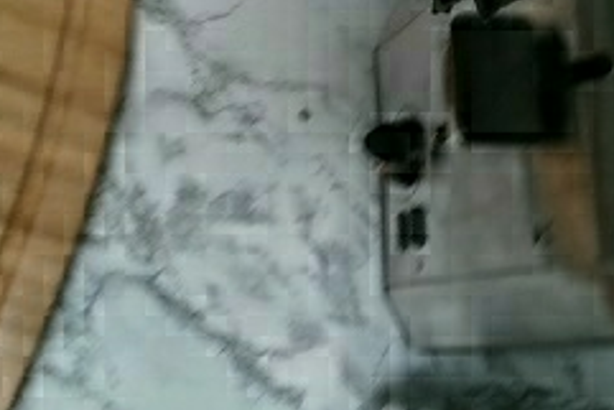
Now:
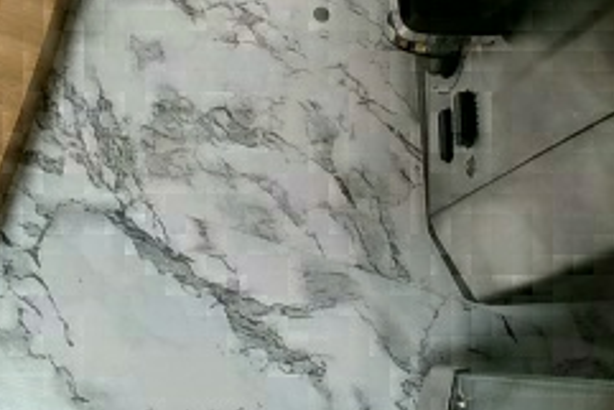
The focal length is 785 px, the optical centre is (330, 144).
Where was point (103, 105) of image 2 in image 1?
[137, 194]
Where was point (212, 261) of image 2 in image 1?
[221, 316]
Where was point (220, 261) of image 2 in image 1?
[226, 316]
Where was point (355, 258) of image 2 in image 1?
[326, 312]
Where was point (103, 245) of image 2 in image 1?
[139, 306]
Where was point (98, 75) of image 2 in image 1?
[134, 168]
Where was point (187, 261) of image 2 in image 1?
[202, 316]
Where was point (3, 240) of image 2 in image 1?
[64, 305]
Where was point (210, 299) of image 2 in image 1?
[218, 346]
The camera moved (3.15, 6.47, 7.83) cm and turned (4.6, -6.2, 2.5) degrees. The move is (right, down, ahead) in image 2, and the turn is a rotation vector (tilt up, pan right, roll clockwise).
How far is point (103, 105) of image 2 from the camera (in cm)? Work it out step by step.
Same point in image 1: (137, 194)
Lens distortion: small
With the camera's turn undone = (137, 194) rotated by (-4.6, 6.2, -2.5) degrees = (228, 263)
Shift in y = 263 - 105 = 158 px
Pixels from centre = 263 - 144 = 119 px
Depth = (focal length × move down - pixels from centre × move ahead) / shift = (785 × 6.47 - 119 × 7.83) / 158 = (5078.95 - 931.77) / 158 = 4147.18 / 158 = 26.2 cm
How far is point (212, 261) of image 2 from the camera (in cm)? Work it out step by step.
Same point in image 1: (221, 316)
Lens distortion: small
With the camera's turn undone = (221, 316) rotated by (-4.6, 6.2, -2.5) degrees = (314, 384)
Shift in y = 384 - 261 = 123 px
Pixels from centre = 384 - 144 = 240 px
Depth = (focal length × move down - pixels from centre × move ahead) / shift = (785 × 6.47 - 240 × 7.83) / 123 = (5078.95 - 1879.2) / 123 = 3199.75 / 123 = 26.0 cm
